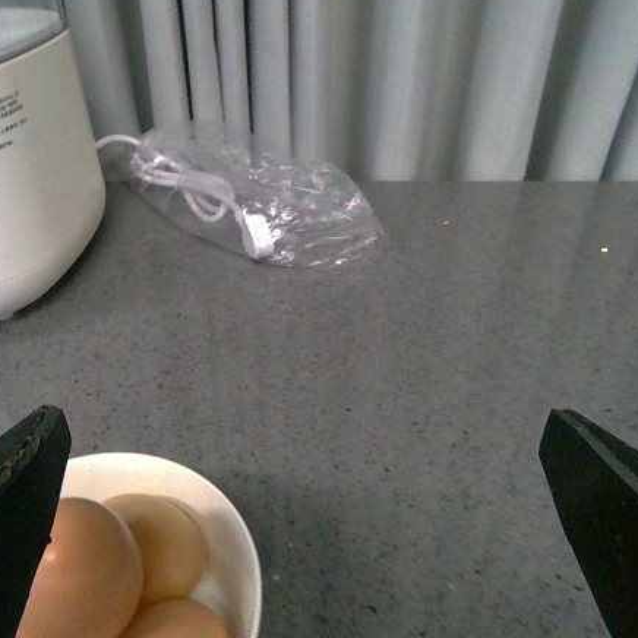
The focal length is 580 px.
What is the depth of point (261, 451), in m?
0.297
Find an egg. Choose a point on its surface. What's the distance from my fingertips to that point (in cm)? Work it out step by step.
Where the fingertips would meet: at (294, 424), depth ≈ 10.0 cm
Egg: at (170, 542), depth ≈ 21.2 cm
Ahead = object depth - fingertip depth = 21.2 - 10.0 = 11.2 cm
Right of the fingertips ≈ -3.6 cm
Down from the fingertips ≈ 6.8 cm
Distance = √(ahead² + right² + down²) = √(11.2² + (-3.6)² + 6.8²) = 13.6 cm
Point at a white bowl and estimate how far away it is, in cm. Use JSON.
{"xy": [229, 587], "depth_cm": 21.0}
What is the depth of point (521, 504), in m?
0.266
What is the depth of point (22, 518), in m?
0.084
